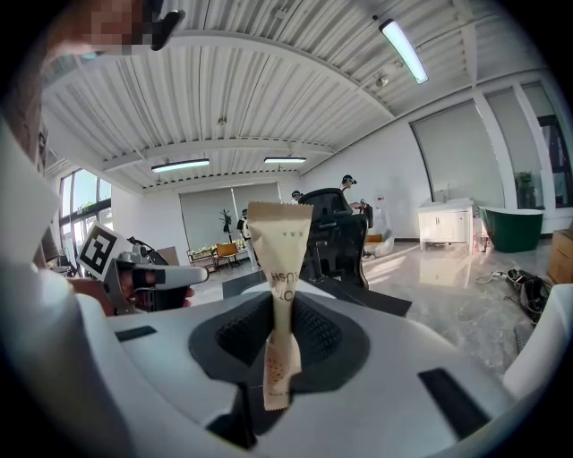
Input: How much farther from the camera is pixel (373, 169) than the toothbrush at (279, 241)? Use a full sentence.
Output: Seen from the camera, pixel (373, 169) lies further off than the toothbrush at (279, 241) by about 2.79 m.
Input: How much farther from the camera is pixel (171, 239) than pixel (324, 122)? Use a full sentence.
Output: Seen from the camera, pixel (171, 239) lies further off than pixel (324, 122) by about 1.00 m.
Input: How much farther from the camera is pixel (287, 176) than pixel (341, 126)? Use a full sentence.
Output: Seen from the camera, pixel (287, 176) lies further off than pixel (341, 126) by about 2.37 m.
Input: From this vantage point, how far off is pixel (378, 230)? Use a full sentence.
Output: From where the picture was taken, pixel (378, 230) is about 2.73 m away.
